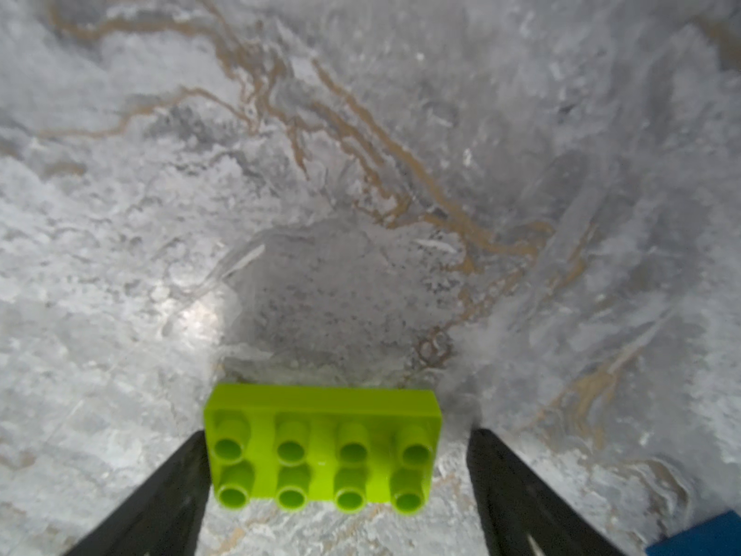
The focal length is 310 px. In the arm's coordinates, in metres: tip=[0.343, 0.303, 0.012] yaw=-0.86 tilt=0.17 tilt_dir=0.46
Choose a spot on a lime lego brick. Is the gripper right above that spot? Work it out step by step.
Lime lego brick: at (323, 448)
Where the gripper would land: (347, 450)
Gap right in the image: about -0.007 m
Gap up in the image: about 0.009 m
Image right, in the arm's axes = (cos(yaw), sin(yaw)) = (cos(-0.86), sin(-0.86)) = (0.652, -0.758)
Image up, in the arm's axes = (-sin(yaw), cos(yaw)) = (0.758, 0.652)
Move = gap right * image right + gap up * image up = -0.007 * (0.652, -0.758) + 0.009 * (0.758, 0.652) = (0.002, 0.011) m
New position = tip + move = (0.343, 0.303) + (0.002, 0.011) = (0.345, 0.314) m
Distance to move = sqrt(0.002^2 + 0.011^2) = 0.011 m
Lined up (within 0.02 m)? 0.011 < 0.02, so yes
